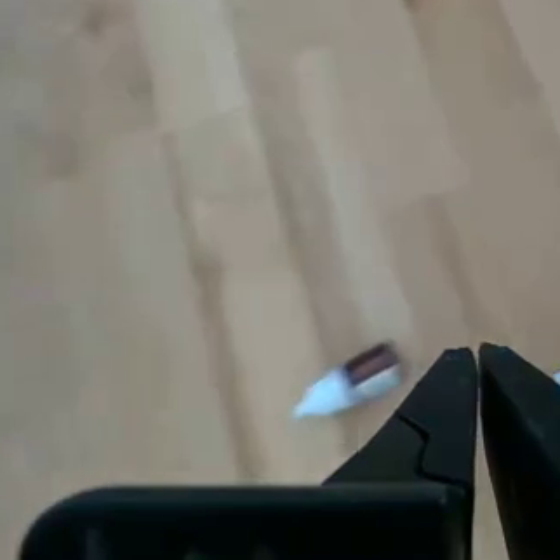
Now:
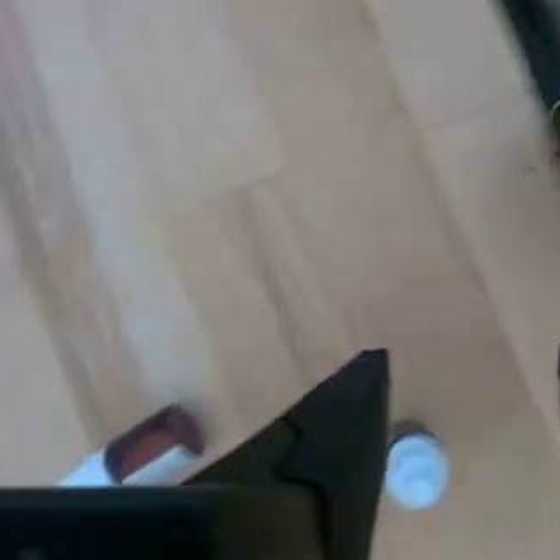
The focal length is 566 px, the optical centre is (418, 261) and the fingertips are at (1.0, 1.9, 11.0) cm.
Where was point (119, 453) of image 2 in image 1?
[352, 368]
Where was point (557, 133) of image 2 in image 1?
out of view
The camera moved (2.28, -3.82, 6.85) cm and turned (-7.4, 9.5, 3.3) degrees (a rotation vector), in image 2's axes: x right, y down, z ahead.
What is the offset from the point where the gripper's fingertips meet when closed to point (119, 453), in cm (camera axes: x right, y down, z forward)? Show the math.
In image 1: (352, 368)
Lens distortion: small
Without the rotation = (352, 368) rotated by (7.4, -9.5, -3.3) degrees = (260, 302)
Parallax in y = 302 − 453 = -151 px
Pixels from centre = 302 − 261 = 41 px
Depth = (focal length × move down − pixels from centre × move ahead) / parallax = (566 × (-3.82) − 41 × 6.85) / (-151) = (-2162.12 − 280.85) / (-151) = -2442.97 / (-151) = 16.2 cm
Right of the camera = (x − centre x) × depth / focal length = (119 − 418) × 16.2 / 566 = -8.6 cm
Down from the camera = (y − centre y) × depth / focal length = (453 − 261) × 16.2 / 566 = 5.5 cm
From the fingertips = (right, down, depth) − fingertips = (-8.6, 5.5, 16.2) − (1.0, 1.9, 11.0) = (-9.6, 3.6, 5.2) cm
Is that point where the fingertips would close? no
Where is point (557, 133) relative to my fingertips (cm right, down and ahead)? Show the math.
In image 1: out of view, so can't triangulate
Estimated depth ≈ 18.9 cm
Right of the camera = (x − centre x) × depth / focal length = (557 − 418) × 18.9 / 566 = 4.6 cm
Down from the camera = (y − centre y) × depth / focal length = (133 − 261) × 18.9 / 566 = -4.3 cm
From the fingertips = (right, down, depth) − fingertips = (4.6, -4.3, 18.9) − (1.0, 1.9, 11.0) = (3.6, -6.2, 7.9) cm
Is that point where the fingertips would close? no
